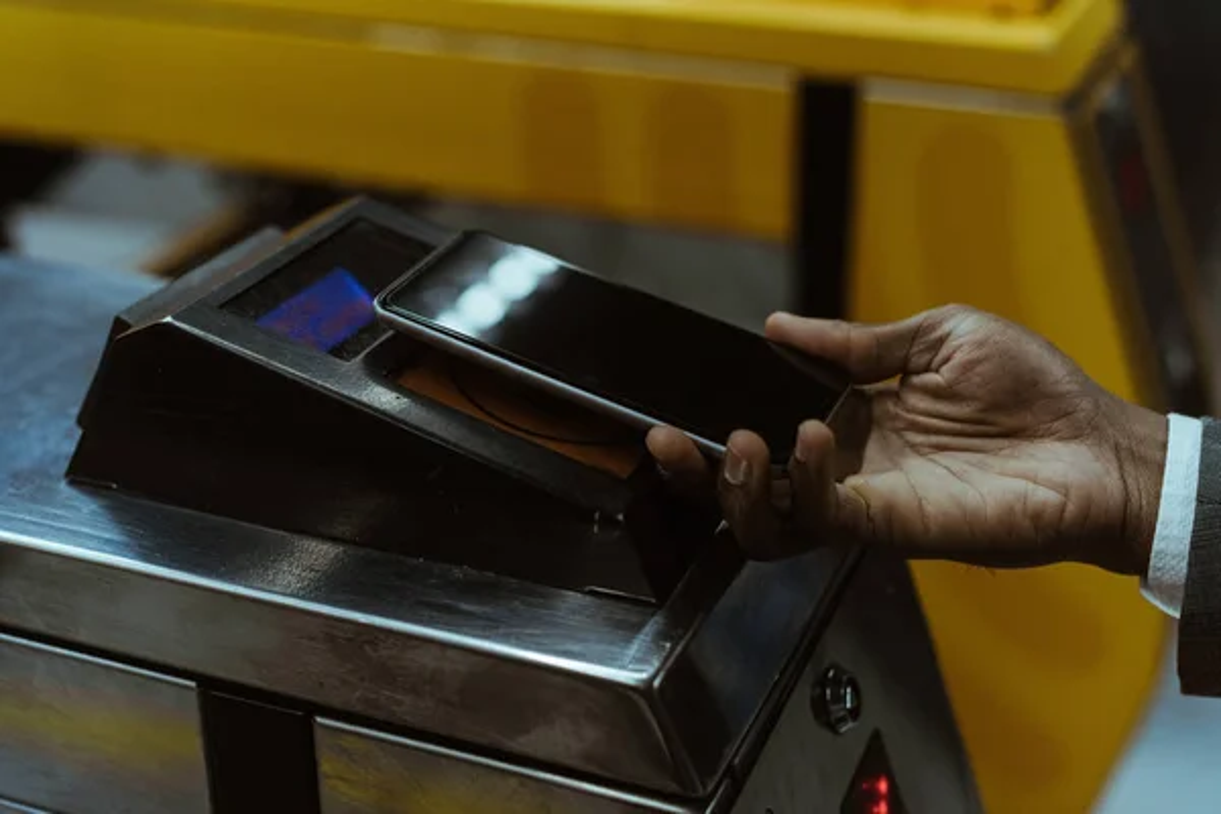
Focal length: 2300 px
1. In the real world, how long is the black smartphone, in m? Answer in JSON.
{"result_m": 0.140}
